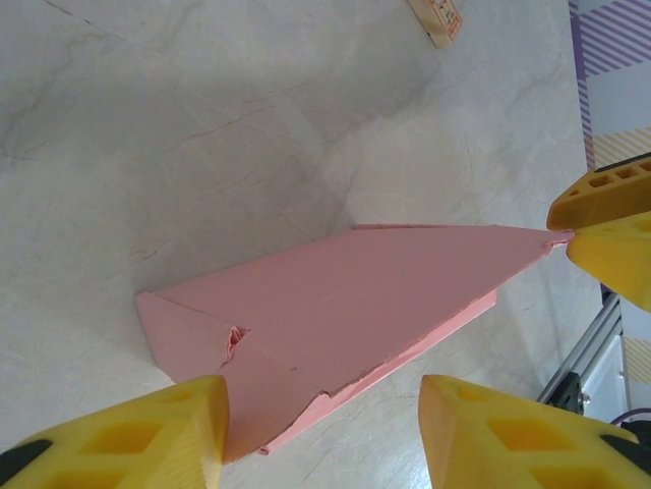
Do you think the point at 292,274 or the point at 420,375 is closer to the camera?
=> the point at 292,274
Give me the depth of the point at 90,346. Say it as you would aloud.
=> seven inches
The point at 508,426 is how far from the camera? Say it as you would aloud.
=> three inches
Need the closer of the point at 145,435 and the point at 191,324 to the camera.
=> the point at 145,435
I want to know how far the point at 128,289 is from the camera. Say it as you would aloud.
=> eight inches
